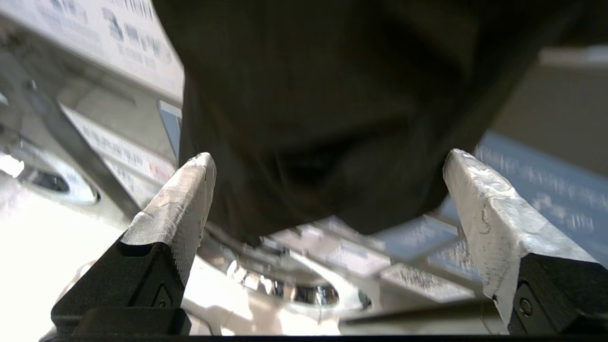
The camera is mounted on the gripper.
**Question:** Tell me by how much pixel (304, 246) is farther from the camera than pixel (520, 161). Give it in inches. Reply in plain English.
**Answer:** Approximately 10.7 in.

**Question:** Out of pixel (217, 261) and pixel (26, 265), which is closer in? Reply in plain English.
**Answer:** It looks like pixel (217, 261) is nearer.

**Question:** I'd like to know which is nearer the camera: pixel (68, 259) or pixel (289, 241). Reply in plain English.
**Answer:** Pixel (289, 241) is nearer.

